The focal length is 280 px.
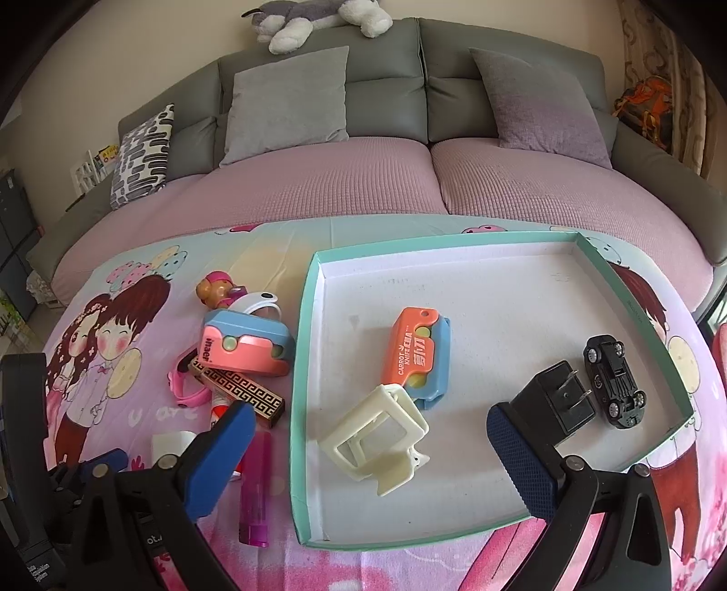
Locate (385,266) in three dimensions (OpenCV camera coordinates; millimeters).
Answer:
(16, -52, 259)

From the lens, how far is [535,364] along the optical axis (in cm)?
17.8

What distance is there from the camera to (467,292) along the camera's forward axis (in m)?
0.231

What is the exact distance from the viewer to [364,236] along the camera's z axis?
307 mm

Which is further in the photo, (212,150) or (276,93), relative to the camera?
(212,150)

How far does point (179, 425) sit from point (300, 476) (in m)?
0.126

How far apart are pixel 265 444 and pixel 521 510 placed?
0.167m

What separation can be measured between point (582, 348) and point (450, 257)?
148 mm

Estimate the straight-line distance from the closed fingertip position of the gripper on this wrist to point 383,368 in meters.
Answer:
0.048

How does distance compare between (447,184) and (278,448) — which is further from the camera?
(447,184)

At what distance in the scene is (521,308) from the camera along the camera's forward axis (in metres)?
0.213

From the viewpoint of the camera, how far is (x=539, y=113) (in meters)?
0.488

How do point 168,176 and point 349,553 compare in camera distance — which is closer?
point 349,553

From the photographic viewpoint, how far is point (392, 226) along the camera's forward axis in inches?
12.41

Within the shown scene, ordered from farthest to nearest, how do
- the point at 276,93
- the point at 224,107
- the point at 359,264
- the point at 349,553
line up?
the point at 224,107
the point at 276,93
the point at 359,264
the point at 349,553

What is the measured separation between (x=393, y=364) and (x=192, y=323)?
0.211 m

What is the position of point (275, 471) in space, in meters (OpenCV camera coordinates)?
(-0.060, 0.096, 0.155)

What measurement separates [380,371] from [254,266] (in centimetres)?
19.5

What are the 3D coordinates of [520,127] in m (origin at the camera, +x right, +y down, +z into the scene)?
(0.393, -0.502, 0.518)

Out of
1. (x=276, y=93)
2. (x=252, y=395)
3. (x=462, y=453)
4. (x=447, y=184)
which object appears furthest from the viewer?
(x=276, y=93)

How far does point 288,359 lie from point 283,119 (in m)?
0.739

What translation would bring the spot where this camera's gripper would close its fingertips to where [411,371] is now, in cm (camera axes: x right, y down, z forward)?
(2.5, -0.6, 3.6)

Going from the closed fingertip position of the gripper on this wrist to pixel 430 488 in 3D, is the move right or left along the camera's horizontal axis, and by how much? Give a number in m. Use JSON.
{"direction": "right", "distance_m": 0.035}

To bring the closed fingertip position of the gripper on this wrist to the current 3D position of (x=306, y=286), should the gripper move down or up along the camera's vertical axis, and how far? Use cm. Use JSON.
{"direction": "up", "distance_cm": 6.4}

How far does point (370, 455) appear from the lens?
0.155 metres

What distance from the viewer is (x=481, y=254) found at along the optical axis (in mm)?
254

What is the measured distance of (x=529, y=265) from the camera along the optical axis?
0.246 m
